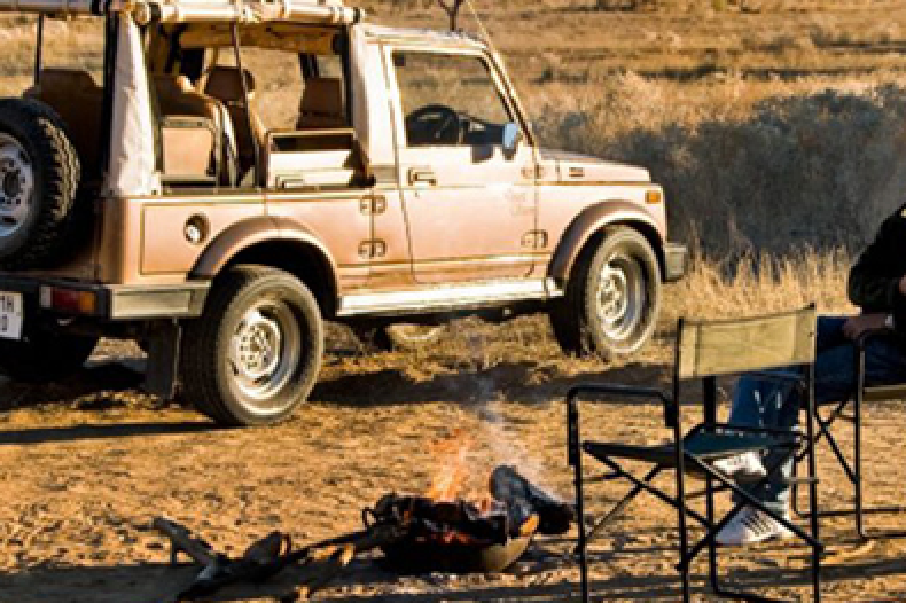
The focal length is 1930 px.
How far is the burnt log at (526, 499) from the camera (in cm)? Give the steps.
Opposite edges: (489, 476), (569, 530)
Physical span: about 35.6 cm
Span in pixels = sqrt((569 - 489)^2 + (530 - 476)^2) = 97 px
Depth = focal length * physical span / span in pixels = 1930 * 35.6 / 97 = 708.3 cm
